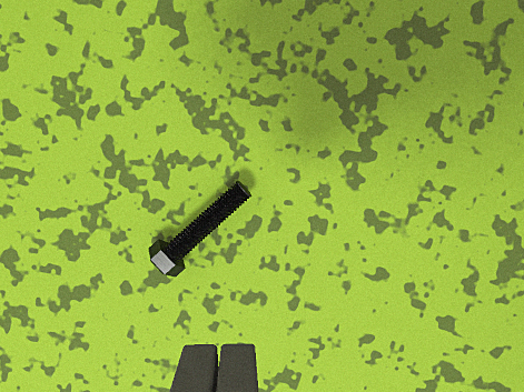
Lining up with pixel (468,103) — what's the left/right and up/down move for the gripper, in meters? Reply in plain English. 0.080 m right and 0.026 m up to line up with pixel (468,103).
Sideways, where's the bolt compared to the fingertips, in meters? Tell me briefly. Maybe 0.016 m left.
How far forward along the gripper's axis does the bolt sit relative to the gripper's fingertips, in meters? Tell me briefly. Roughly 0.086 m ahead of the tips.
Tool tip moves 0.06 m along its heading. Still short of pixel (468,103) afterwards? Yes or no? Yes.
